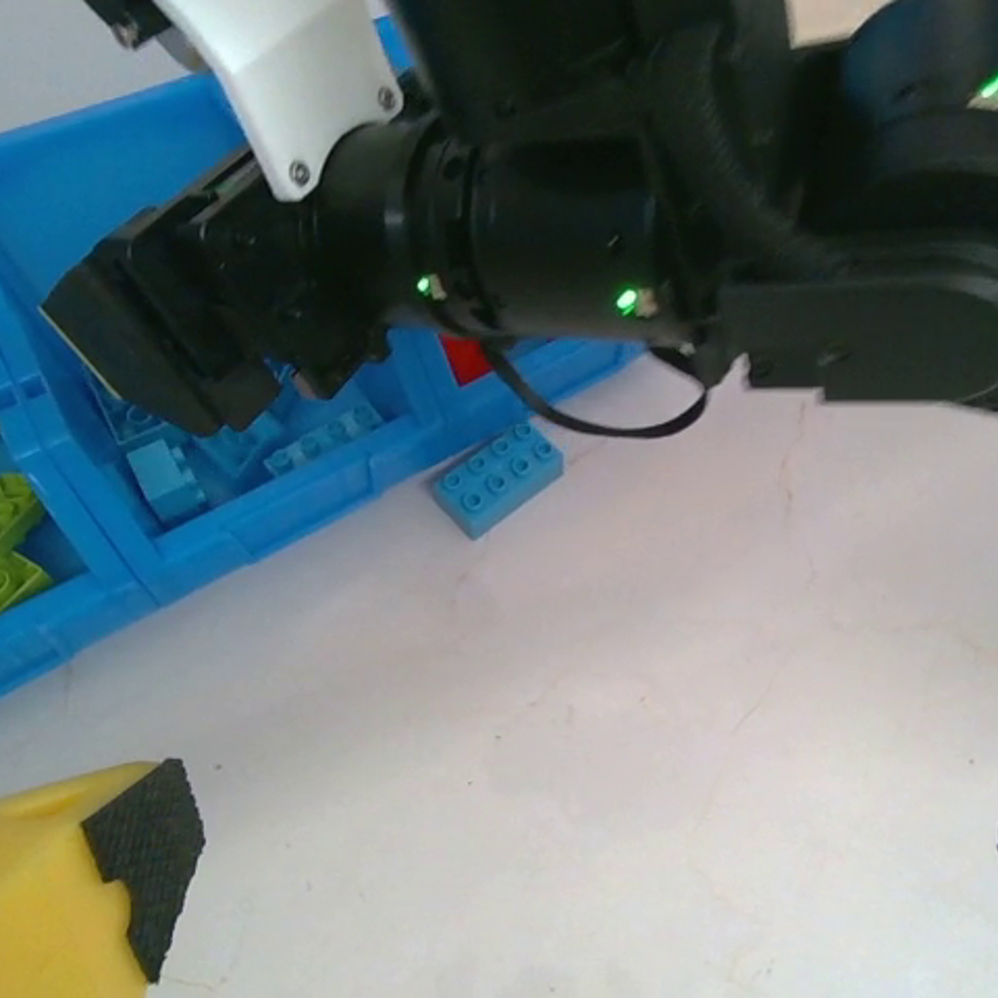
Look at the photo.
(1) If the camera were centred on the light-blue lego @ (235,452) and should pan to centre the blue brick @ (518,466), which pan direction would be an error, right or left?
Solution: left
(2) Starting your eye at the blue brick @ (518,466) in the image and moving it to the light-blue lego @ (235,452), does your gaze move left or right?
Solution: left
